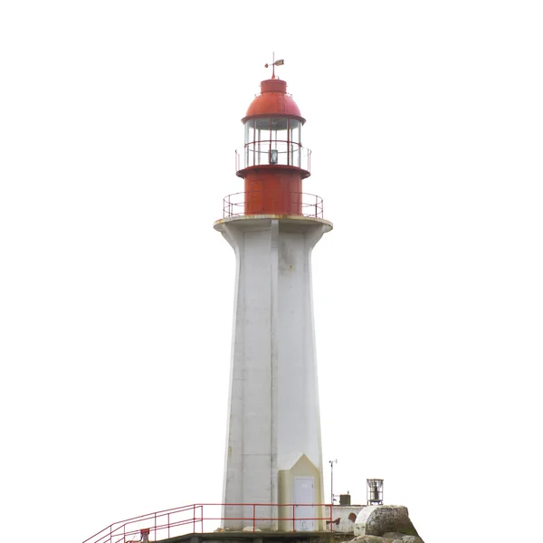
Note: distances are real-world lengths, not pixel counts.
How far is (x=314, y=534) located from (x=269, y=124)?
11.7m

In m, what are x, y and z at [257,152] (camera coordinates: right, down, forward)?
(-0.40, -3.39, 45.09)

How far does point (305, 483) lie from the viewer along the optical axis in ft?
143

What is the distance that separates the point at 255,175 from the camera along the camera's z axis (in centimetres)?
4481

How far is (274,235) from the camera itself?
4400 centimetres

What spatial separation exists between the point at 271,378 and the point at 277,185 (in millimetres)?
5485

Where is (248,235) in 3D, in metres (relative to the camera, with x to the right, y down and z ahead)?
(-0.65, -1.00, 44.53)

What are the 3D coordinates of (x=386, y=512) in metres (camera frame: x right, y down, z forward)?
(3.03, 6.33, 41.59)

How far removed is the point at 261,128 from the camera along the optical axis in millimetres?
45219

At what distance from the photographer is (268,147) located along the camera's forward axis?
1774 inches

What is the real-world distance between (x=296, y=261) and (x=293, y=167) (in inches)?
104

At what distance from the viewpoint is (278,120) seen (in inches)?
1779

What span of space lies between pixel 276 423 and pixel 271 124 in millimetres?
8570

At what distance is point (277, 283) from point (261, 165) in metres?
3.46

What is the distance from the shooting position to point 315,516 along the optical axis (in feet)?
144

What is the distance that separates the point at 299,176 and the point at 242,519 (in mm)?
9739

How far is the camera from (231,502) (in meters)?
43.4

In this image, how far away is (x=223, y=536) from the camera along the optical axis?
1619 inches
